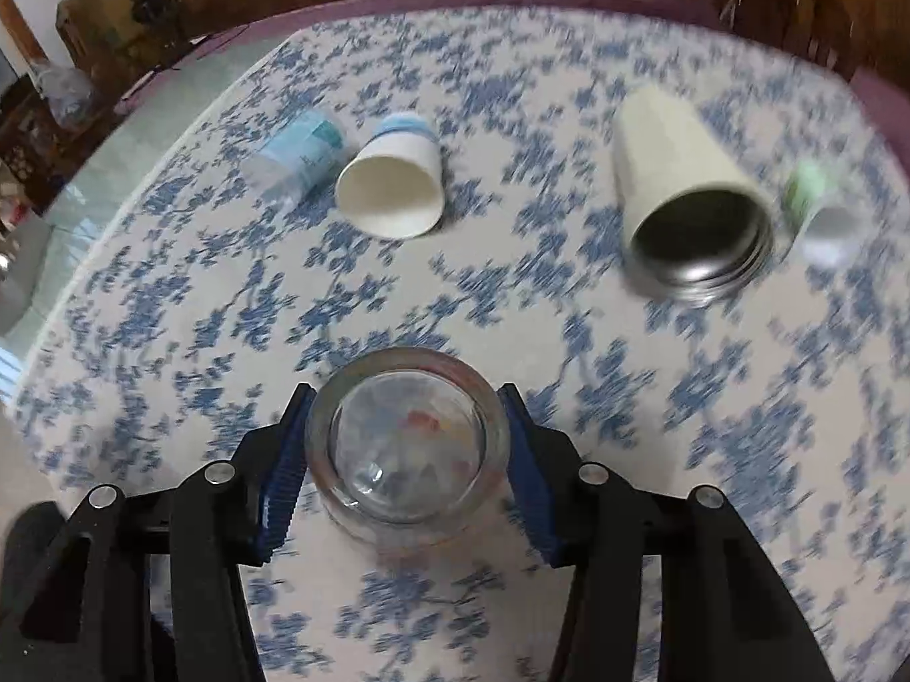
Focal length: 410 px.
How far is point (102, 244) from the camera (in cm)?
41.4
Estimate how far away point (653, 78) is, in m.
0.346
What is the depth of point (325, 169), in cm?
33.6
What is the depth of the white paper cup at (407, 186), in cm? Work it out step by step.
Real size ≈ 6.7 cm
Edge pixels: (361, 150), (441, 214)
Size in the image = √((441 - 361)² + (214 - 150)²) = 102 px
Distance = focal length · real size / size in the image = 410 · 6.7 / 102 = 26.9 cm
